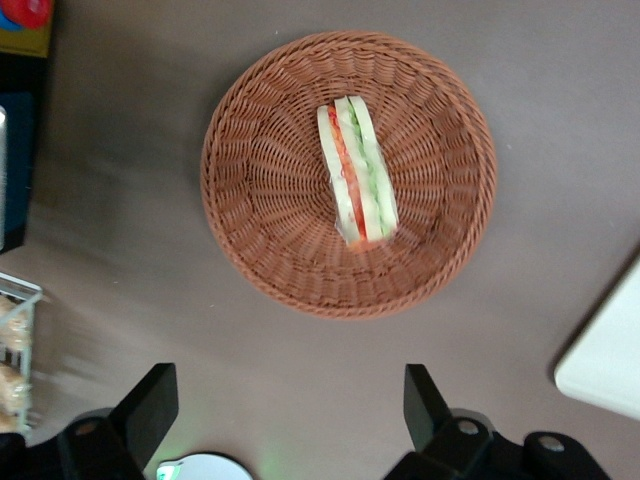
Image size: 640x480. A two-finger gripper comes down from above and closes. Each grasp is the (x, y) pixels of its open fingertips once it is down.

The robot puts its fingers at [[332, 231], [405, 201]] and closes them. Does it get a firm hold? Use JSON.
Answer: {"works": true}

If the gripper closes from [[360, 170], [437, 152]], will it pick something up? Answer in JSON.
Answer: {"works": false, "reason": "finger_hits_object"}

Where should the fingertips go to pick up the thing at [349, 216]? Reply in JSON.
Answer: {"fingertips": [[327, 204], [402, 188]]}

